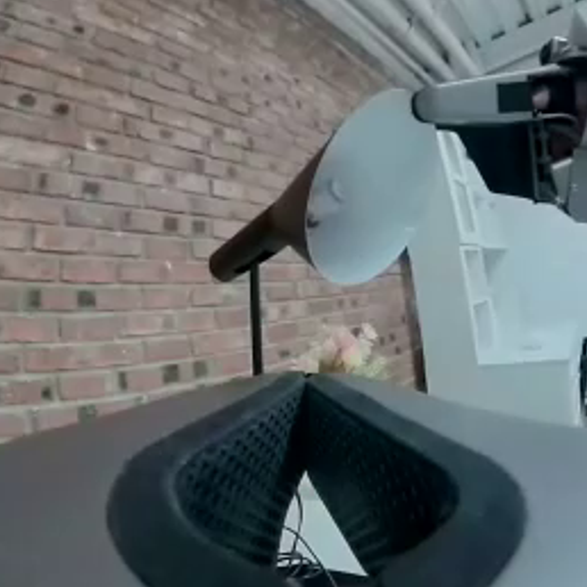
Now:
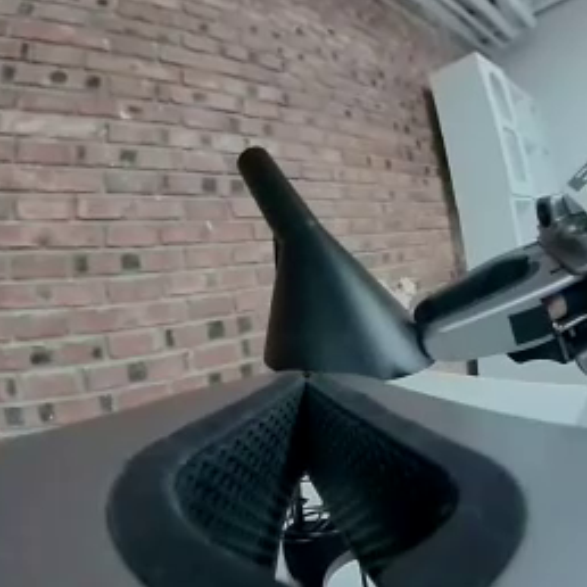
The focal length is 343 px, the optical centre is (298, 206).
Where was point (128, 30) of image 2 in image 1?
[101, 61]
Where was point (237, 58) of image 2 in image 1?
[206, 99]
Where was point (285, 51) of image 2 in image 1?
[253, 96]
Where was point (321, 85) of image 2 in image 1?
[285, 132]
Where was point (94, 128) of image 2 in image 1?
[58, 157]
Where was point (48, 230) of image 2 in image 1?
[2, 259]
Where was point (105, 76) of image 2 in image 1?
[74, 104]
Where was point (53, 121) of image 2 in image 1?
[17, 145]
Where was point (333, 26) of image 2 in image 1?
[299, 75]
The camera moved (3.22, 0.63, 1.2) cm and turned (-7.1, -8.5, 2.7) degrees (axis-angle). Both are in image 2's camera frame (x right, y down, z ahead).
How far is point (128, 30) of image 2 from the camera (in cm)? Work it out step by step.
Match in image 1: (101, 61)
Lens distortion: too large to triangulate
Estimated depth ≈ 78.0 cm
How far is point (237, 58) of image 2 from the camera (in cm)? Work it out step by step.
Match in image 1: (206, 99)
Lens distortion: too large to triangulate
Estimated depth ≈ 97.5 cm
